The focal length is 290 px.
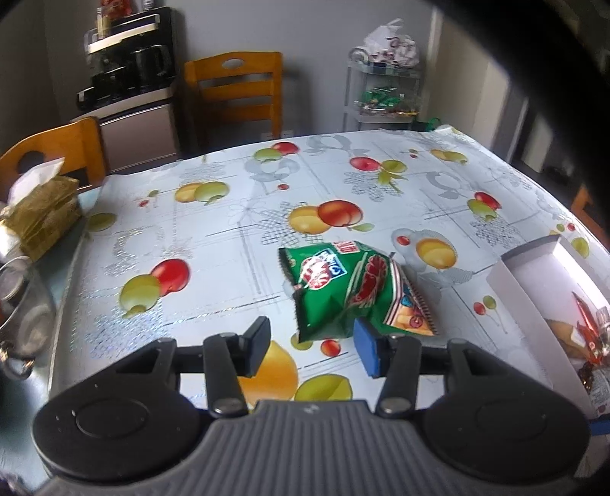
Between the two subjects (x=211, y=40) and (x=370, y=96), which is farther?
(x=370, y=96)

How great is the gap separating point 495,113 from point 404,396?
256.0 cm

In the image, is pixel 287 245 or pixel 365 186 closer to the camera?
pixel 287 245

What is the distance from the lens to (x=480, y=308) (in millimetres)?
269

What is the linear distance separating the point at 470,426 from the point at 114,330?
303mm

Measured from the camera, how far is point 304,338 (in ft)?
0.60

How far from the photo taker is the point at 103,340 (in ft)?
0.73

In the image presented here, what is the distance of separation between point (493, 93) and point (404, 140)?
6.569 feet

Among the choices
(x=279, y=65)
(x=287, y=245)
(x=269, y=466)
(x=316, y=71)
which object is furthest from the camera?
(x=316, y=71)

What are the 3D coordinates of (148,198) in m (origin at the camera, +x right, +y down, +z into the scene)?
(-0.261, -0.090, 0.397)

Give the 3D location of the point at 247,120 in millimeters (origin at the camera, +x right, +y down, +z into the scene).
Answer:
(-285, -608, 1163)

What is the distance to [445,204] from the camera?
1.328 ft

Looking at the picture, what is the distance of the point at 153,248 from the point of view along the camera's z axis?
31.9cm

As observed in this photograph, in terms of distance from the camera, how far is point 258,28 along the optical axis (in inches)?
37.75

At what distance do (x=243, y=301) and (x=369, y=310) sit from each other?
128 millimetres

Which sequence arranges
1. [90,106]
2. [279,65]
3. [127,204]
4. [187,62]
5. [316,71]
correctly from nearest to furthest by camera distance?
[127,204]
[90,106]
[187,62]
[279,65]
[316,71]

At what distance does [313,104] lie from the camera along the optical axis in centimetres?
131.5

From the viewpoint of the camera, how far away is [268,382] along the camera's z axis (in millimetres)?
216

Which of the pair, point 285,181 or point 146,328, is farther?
point 285,181

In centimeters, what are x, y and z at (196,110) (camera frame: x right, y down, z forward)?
(-50.1, -63.3, 105.8)

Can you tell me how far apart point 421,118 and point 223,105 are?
1.17 meters

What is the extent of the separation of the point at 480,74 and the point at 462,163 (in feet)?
6.50

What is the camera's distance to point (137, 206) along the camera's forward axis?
0.38m
